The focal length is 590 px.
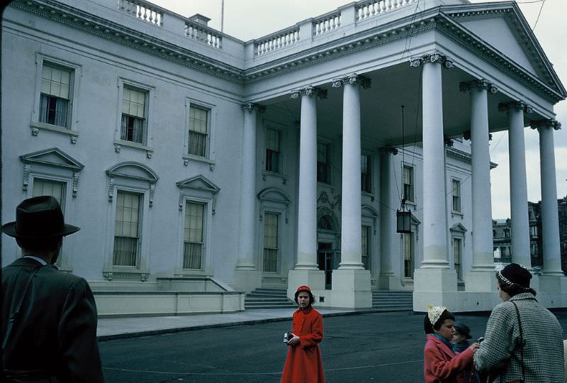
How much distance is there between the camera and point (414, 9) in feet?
73.9

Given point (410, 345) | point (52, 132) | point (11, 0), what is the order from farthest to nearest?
1. point (52, 132)
2. point (410, 345)
3. point (11, 0)

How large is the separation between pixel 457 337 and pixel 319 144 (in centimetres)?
2756

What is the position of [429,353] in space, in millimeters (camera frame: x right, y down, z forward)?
(1167, 1292, 4676)

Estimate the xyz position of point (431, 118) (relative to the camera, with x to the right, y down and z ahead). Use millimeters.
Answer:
(5608, -2784, 22250)

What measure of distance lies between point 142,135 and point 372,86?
10533mm

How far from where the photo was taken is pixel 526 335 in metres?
4.02

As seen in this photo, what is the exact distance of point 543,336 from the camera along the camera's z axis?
13.3ft

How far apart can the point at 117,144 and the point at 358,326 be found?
39.5 ft

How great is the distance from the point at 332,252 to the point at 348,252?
855 cm

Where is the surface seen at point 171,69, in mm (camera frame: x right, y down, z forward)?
(-4883, -5314, 25484)

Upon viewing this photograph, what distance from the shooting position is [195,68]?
26.4m

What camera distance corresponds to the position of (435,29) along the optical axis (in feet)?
72.7

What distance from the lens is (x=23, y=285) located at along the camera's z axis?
293 cm

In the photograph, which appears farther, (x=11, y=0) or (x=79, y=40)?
(x=79, y=40)

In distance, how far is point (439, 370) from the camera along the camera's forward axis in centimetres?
459

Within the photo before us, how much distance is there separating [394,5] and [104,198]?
13.8 meters

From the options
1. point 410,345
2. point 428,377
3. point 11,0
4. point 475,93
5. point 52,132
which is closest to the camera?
point 11,0

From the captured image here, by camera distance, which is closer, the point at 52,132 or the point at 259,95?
the point at 52,132

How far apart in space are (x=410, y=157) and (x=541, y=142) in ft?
32.1

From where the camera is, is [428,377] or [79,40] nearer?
[428,377]

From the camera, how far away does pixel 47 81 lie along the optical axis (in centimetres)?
2153

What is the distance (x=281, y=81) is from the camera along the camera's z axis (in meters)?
27.0
